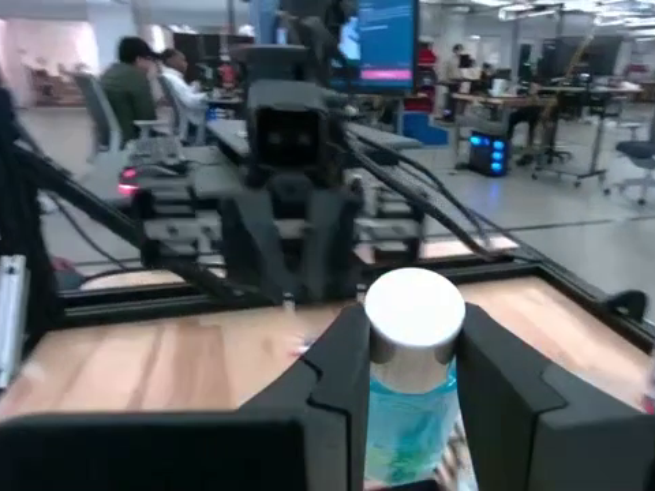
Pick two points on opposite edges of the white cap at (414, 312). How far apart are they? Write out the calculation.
True size ~ 3.0 cm
Endpoints: (414, 268), (414, 392)
Apparent size = 392 - 268 = 124 px
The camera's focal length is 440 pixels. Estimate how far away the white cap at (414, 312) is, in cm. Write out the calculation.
Distance = focal length * true size / apparent size = 440 * 3.0 / 124 = 10.6 cm
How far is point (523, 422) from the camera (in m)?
0.064
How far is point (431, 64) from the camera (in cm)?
540.5
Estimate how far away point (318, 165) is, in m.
0.284
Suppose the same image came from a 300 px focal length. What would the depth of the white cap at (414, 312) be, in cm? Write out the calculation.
Distance = focal length * true size / apparent size = 300 * 3.0 / 124 = 7.3 cm
